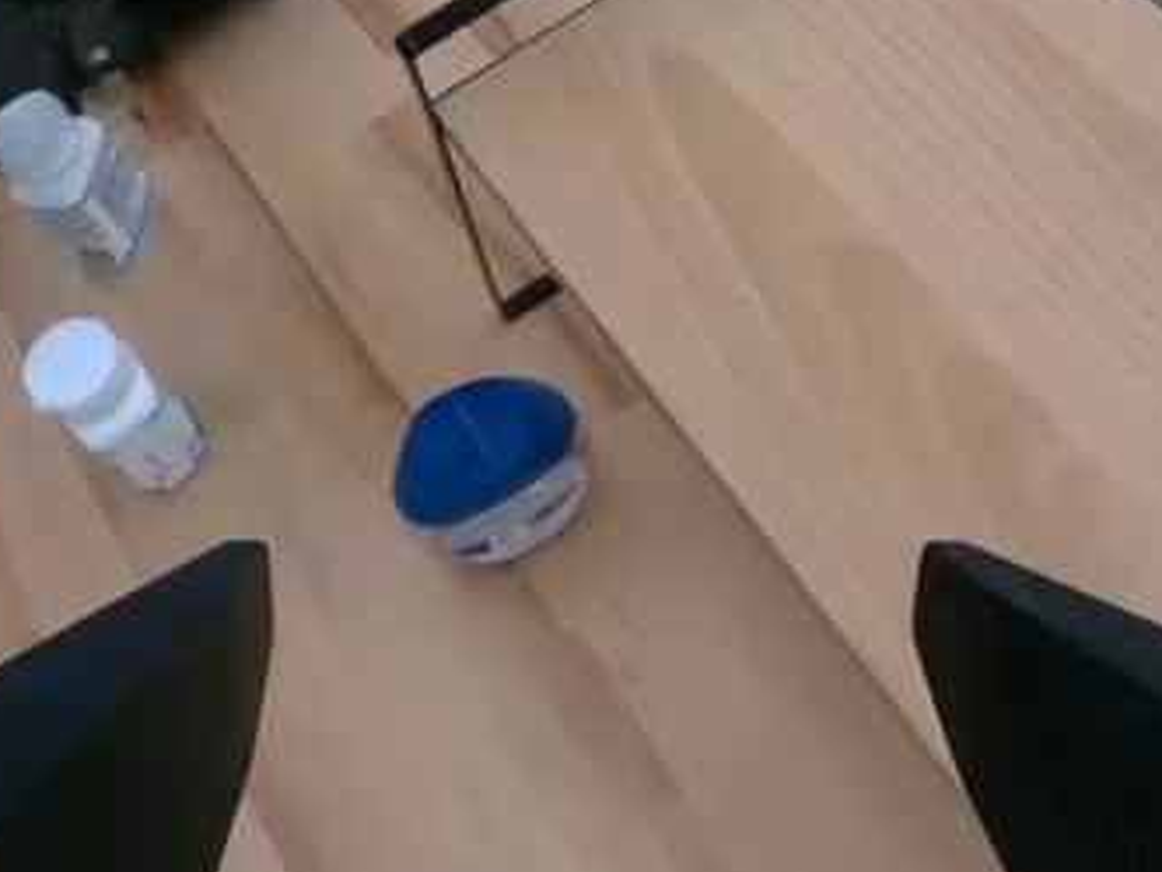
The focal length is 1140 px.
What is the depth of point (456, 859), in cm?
42.0
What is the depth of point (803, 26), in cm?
36.4
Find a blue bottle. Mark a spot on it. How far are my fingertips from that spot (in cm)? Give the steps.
Where the fingertips would meet: pixel (607, 583), depth ~ 10.9 cm
Blue bottle: pixel (491, 464), depth ~ 38.6 cm
Forward = object depth - fingertip depth = 38.6 - 10.9 = 27.7 cm
Right of the fingertips ~ -1.2 cm
Down from the fingertips ~ 0.7 cm
Distance = sqrt(forward**2 + right**2 + down**2) = sqrt(27.7**2 + (-1.2)**2 + 0.7**2) = 27.7 cm
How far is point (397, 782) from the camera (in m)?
0.44
